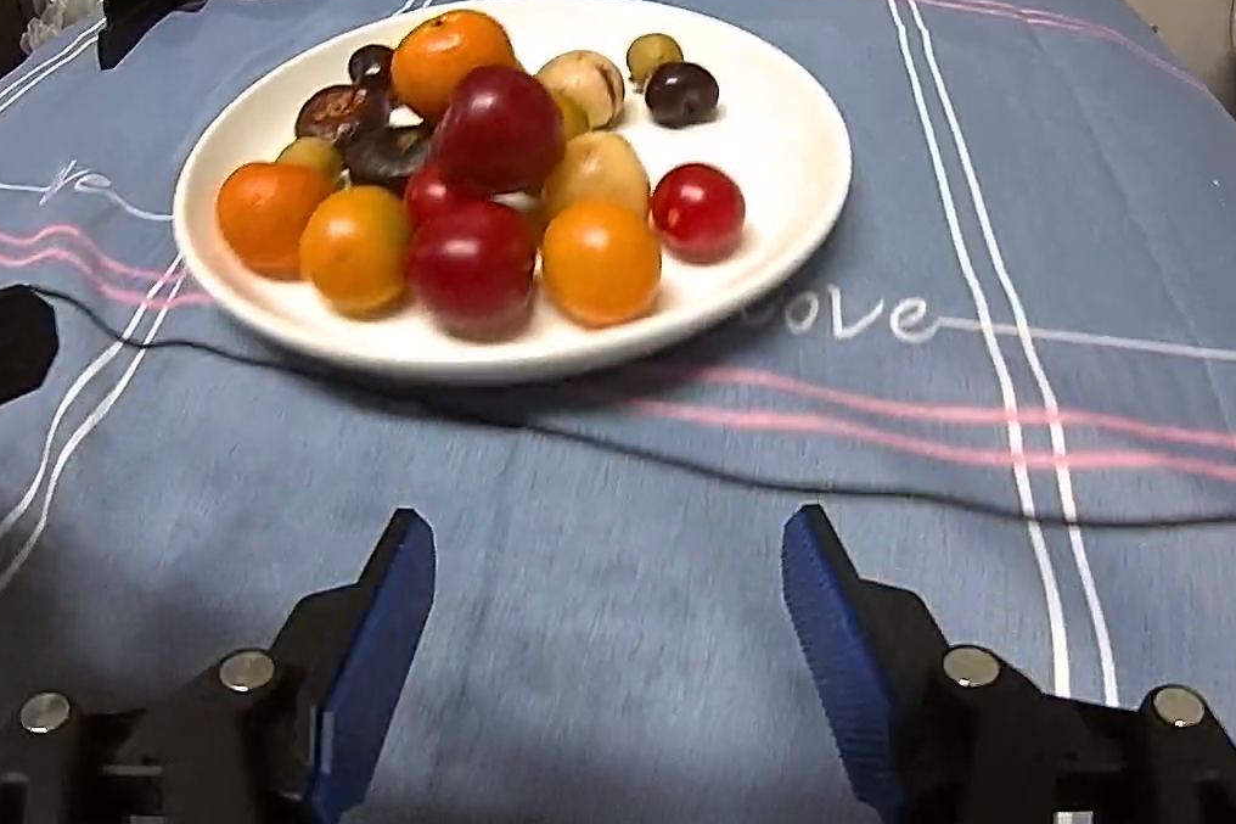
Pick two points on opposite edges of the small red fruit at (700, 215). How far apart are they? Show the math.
Real span ~ 3.3 cm
Opposite edges: (674, 168), (724, 256)
Span in the image = sqrt((724 - 674)**2 + (256 - 168)**2) = 101 px
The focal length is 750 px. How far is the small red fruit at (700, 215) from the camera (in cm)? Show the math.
Distance = focal length * real span / span in the image = 750 * 3.3 / 101 = 24.5 cm
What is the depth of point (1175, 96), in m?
0.339
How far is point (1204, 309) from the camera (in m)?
0.218
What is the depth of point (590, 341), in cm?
18.5
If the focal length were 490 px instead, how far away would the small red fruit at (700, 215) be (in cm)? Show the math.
Distance = focal length * real span / span in the image = 490 * 3.3 / 101 = 16.0 cm
